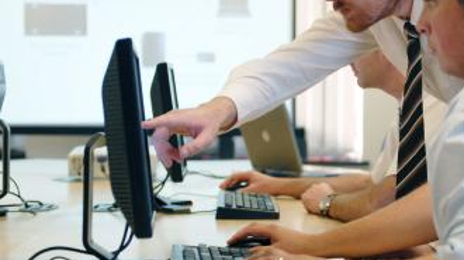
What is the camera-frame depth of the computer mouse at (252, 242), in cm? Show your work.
Opposite edges: (229, 243), (271, 243)
Actual span parallel to the image plane: about 8.1 cm
Span in the image = 271 - 229 = 42 px
Focal length: about 760 px
Depth = focal length * actual span / span in the image = 760 * 8.1 / 42 = 146.6 cm
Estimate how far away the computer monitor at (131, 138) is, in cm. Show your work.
Opposite edges: (116, 41), (137, 238)
Actual span parallel to the image plane: about 30.3 cm
Span in the image = sqrt((137 - 116)^2 + (238 - 41)^2) = 198 px
Depth = focal length * actual span / span in the image = 760 * 30.3 / 198 = 116.3 cm
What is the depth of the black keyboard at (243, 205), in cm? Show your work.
Opposite edges: (216, 207), (278, 207)
Actual span parallel to the image plane: about 15.5 cm
Span in the image = 278 - 216 = 62 px
Depth = focal length * actual span / span in the image = 760 * 15.5 / 62 = 190.0 cm
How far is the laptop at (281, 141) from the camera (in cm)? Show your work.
Opposite edges: (281, 105), (312, 174)
Actual span parallel to the image plane: about 28.7 cm
Span in the image = sqrt((312 - 281)^2 + (174 - 105)^2) = 76 px
Depth = focal length * actual span / span in the image = 760 * 28.7 / 76 = 287.0 cm
